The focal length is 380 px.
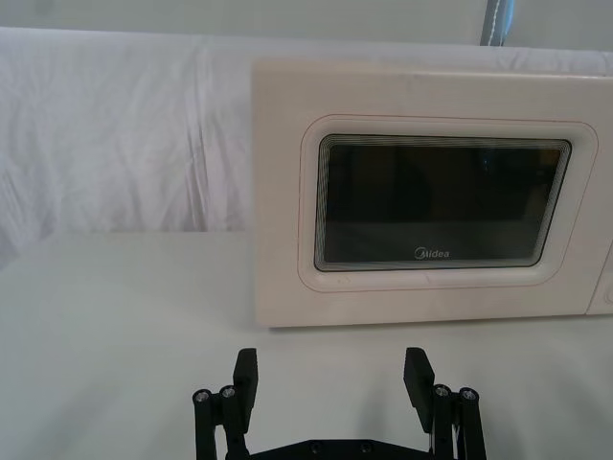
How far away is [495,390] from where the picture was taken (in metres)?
0.323

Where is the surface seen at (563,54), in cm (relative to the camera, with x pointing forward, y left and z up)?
(66.2, -44.8, 31.1)

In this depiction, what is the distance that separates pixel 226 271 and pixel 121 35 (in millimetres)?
412

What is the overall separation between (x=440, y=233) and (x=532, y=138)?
11.2 cm

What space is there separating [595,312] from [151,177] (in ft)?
2.173

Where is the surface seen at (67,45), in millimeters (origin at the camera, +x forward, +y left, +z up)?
(582, 374, 287)

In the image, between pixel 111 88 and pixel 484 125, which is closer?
pixel 484 125

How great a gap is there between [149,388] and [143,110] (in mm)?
466

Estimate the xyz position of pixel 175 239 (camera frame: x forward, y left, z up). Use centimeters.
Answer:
(61.0, 21.5, -1.3)

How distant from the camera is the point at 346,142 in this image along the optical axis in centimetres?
30.7

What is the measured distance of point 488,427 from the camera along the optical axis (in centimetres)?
28.9

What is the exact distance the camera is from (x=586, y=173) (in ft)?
1.124

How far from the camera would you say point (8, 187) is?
63.7 cm

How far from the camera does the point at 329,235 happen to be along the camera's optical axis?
343 millimetres

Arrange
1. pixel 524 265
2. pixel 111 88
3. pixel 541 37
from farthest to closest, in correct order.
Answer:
pixel 541 37
pixel 111 88
pixel 524 265

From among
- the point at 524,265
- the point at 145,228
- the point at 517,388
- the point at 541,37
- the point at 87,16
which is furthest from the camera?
the point at 541,37

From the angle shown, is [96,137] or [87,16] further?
[87,16]

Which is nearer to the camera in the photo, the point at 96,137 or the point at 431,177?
the point at 431,177

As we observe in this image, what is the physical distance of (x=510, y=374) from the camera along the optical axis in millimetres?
339

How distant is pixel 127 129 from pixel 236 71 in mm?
205

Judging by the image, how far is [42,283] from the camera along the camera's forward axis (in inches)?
18.73

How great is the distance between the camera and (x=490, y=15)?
84.4cm

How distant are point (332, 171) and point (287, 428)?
20.7cm
